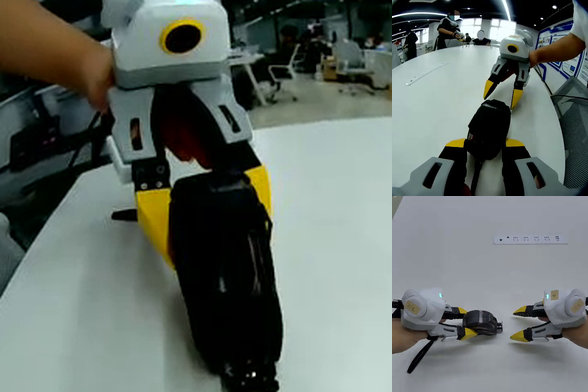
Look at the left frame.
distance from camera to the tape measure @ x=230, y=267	14.7 centimeters
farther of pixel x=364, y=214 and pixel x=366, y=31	pixel x=366, y=31
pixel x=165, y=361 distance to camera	17.5 centimeters
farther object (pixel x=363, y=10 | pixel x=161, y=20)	pixel x=363, y=10
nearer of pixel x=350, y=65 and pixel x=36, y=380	pixel x=36, y=380
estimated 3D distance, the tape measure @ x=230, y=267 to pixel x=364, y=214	18.0 centimeters
